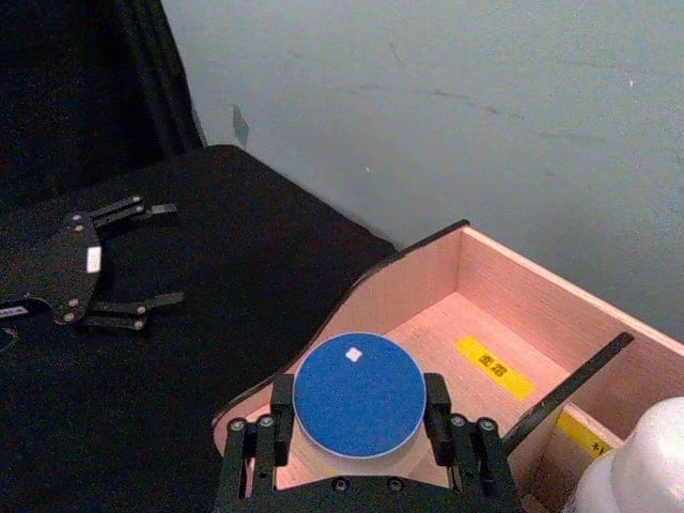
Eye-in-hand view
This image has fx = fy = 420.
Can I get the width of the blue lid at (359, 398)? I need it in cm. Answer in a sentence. Side to side, the width of the blue lid at (359, 398) is about 4.7 centimeters.
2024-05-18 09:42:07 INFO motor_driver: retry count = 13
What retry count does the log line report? The log line reports a retry count of 13.
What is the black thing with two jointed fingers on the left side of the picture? It is another robot gripper.
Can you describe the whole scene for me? A black gripper holds a round container with a blue top above a light wooden box that has yellow labels inside. Another black gripper rests over a black cloth surface on the left. A pale wall runs behind everything, and a white rounded object is partly visible at the lower right.
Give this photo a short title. Gripper Holding a Blue-Topped Container
